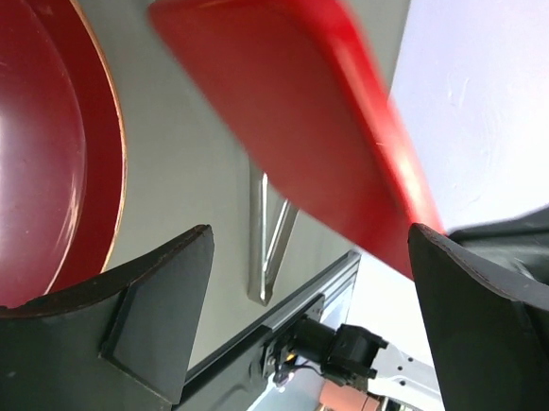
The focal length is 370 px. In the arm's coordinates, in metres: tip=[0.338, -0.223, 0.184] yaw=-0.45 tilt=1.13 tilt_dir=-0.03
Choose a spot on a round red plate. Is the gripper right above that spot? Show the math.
Round red plate: pixel (61, 139)
Going straight down, the gripper lands at: (68, 159)
Offset right in the picture ≈ 0.000 m
Offset up in the picture ≈ 0.013 m
Picture right, in the arm's axes = (cos(yaw), sin(yaw)) = (cos(-0.45), sin(-0.45)) = (0.900, -0.435)
Picture up, in the arm's axes = (-sin(yaw), cos(yaw)) = (0.435, 0.900)
Move = offset right × picture right + offset up × picture up = 0.000 × (0.900, -0.435) + 0.013 × (0.435, 0.900) = (0.006, 0.012) m
Target = tip + move = (0.338, -0.223) + (0.006, 0.012) = (0.344, -0.211) m
Distance to move = √(0.006² + 0.012²) = 0.013 m
Lined up (within 0.02 m)? 0.013 < 0.02, so yes
